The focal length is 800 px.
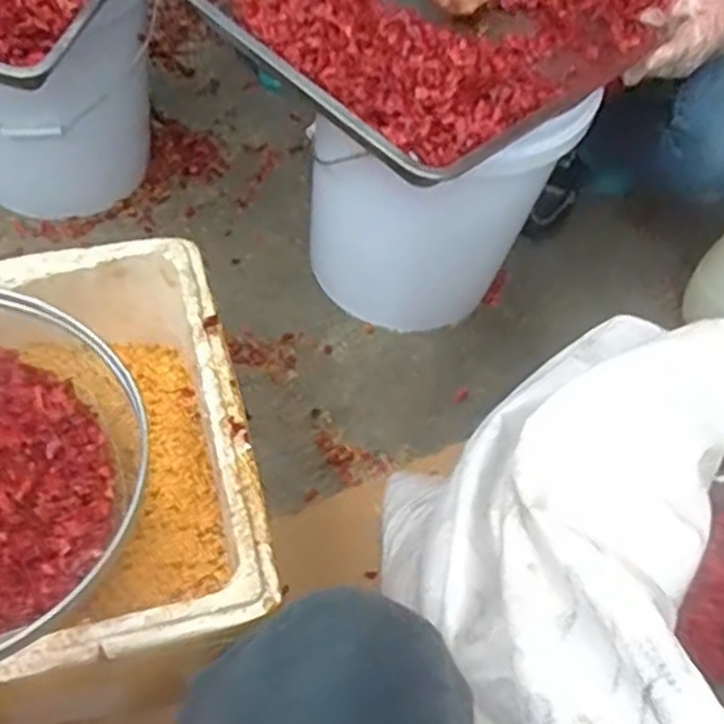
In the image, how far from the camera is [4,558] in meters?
0.636

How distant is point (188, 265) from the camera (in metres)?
0.863

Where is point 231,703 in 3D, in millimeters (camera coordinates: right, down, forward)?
(-73, 190, 425)

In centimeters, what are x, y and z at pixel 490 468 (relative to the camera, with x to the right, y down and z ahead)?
(9.4, 8.2, 61.3)

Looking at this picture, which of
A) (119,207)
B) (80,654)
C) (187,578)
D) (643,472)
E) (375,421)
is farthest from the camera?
(119,207)

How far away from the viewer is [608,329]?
0.719 m

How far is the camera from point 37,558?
64.9 cm

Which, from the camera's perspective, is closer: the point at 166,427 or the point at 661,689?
the point at 661,689

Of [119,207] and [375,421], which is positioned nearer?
[375,421]

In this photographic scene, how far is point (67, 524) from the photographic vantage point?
0.682 meters

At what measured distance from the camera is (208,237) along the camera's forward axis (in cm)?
127.4

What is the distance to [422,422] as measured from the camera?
1118 mm

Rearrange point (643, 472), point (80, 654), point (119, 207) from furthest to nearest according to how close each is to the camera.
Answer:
point (119, 207) > point (80, 654) > point (643, 472)

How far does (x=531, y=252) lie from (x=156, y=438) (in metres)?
0.757

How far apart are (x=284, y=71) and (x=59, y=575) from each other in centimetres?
53.6

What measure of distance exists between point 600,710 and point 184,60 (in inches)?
56.40

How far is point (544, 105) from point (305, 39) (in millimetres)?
263

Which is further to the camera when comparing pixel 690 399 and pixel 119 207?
pixel 119 207

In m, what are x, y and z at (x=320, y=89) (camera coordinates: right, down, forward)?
(-0.046, -0.271, 0.836)

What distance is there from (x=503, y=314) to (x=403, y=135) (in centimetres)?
46.5

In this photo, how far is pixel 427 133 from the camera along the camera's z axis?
842 millimetres

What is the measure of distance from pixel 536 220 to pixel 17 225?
82.6 cm

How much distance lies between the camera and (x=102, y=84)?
1.061 meters
